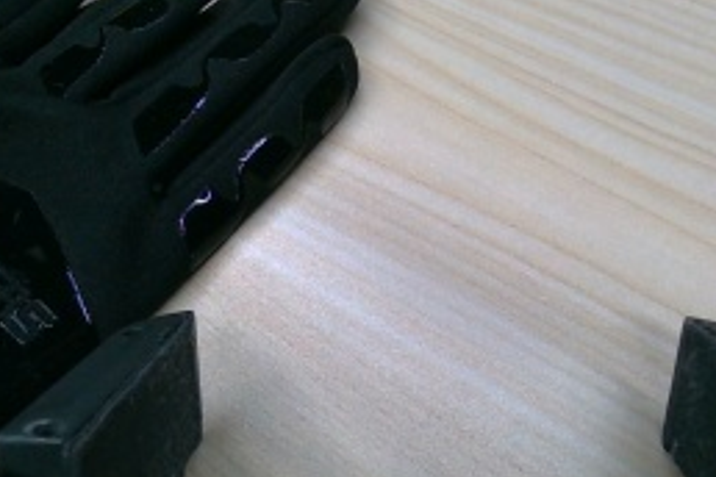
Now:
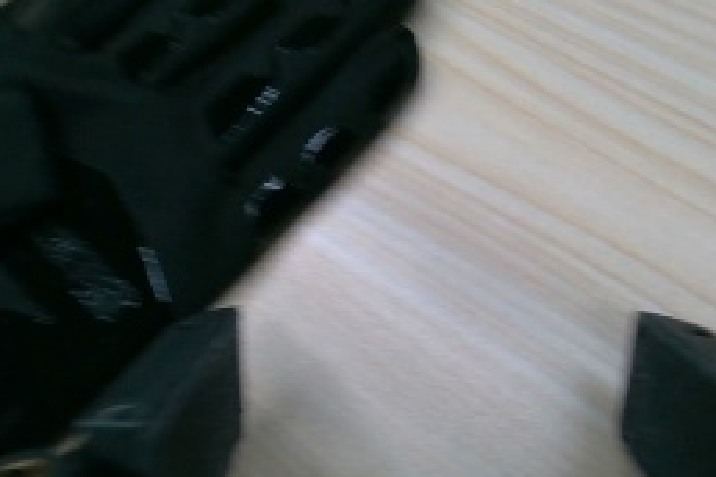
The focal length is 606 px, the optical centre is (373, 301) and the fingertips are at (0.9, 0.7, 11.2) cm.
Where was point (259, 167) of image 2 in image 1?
[192, 181]
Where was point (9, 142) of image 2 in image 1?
out of view
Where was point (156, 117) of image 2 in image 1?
[82, 132]
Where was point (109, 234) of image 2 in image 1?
[29, 254]
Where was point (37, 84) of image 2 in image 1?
out of view
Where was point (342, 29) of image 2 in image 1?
[276, 39]
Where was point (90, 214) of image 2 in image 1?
[8, 234]
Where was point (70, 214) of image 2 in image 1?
out of view
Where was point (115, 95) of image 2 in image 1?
[36, 110]
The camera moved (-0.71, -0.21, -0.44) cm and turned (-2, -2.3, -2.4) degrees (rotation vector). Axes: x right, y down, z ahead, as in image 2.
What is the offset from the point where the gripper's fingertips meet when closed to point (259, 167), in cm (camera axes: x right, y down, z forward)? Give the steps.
Match in image 1: (192, 181)
Lens distortion: small
Corrected for the turn = (192, 181) rotated by (2, 2.3, 2.4) degrees = (222, 153)
Parallax in x = 222 - 259 = -37 px
Pixels from centre = 222 - 373 = -151 px
Depth = (focal length * move right - pixels from centre * move ahead) / parallax = (606 * (-0.71) - (-151) * (-0.44)) / (-37) = (-430.26 - 66.44) / (-37) = -496.7 / (-37) = 13.4 cm
Right of the camera = (x - centre x) * depth / focal length = (259 - 373) * 13.4 / 606 = -2.5 cm
Down from the camera = (y - centre y) * depth / focal length = (167 - 301) * 13.4 / 606 = -3.0 cm
From the fingertips = (right, down, depth) - fingertips = (-2.5, -3.0, 13.4) - (0.9, 0.7, 11.2) = (-3.4, -3.7, 2.2) cm
Between the fingers? no
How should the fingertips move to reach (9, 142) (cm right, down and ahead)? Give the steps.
Match in image 1: out of view, so can't triangulate
Estimated depth ≈ 12.0 cm
Right of the camera = (x - centre x) * depth / focal length = (9 - 373) * 12.0 / 606 = -7.2 cm
Down from the camera = (y - centre y) * depth / focal length = (142 - 301) * 12.0 / 606 = -3.1 cm
From the fingertips = (right, down, depth) - fingertips = (-7.2, -3.1, 12.0) - (0.9, 0.7, 11.2) = (-8.1, -3.8, 0.8) cm
Between the fingers? no
